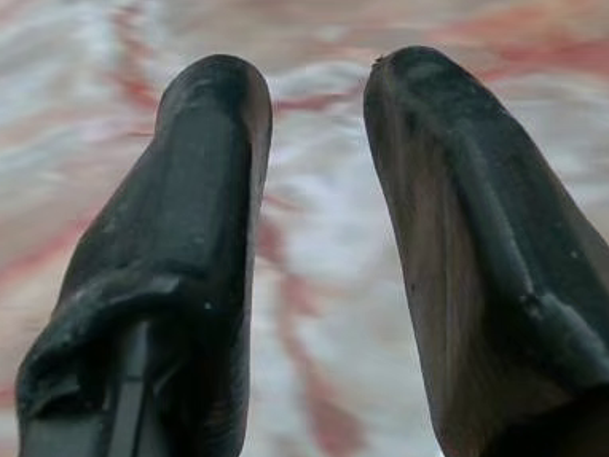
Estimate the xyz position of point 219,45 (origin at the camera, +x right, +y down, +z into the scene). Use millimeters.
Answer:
(-55, -118, 406)

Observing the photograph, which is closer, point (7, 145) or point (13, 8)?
point (7, 145)

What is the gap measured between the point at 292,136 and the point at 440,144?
0.810 ft

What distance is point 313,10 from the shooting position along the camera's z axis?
0.43 m

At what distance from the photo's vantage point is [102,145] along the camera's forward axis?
34.1 centimetres

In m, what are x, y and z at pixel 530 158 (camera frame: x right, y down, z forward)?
(0.024, -0.008, 0.069)

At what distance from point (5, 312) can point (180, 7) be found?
11.29 inches

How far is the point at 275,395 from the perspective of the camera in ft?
0.70

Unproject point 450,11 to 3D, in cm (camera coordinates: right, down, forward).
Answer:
(9.1, -13.5, 39.0)

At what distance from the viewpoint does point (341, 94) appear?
0.34 m

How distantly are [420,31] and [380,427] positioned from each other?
0.25 m

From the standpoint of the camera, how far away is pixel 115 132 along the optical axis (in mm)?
349

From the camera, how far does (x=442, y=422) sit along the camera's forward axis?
0.08 m

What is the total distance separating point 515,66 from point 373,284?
0.16m

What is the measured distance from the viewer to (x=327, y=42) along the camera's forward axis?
384mm

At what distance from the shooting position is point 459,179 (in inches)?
2.64

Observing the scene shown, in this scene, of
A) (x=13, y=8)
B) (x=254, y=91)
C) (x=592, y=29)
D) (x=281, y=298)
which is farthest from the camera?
(x=13, y=8)

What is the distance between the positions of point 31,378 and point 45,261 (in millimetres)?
225

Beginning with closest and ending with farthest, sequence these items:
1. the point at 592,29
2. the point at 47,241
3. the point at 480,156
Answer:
the point at 480,156 → the point at 47,241 → the point at 592,29

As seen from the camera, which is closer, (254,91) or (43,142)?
(254,91)

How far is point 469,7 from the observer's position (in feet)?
1.29

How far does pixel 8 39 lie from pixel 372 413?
420 millimetres

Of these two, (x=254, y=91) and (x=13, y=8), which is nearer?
(x=254, y=91)
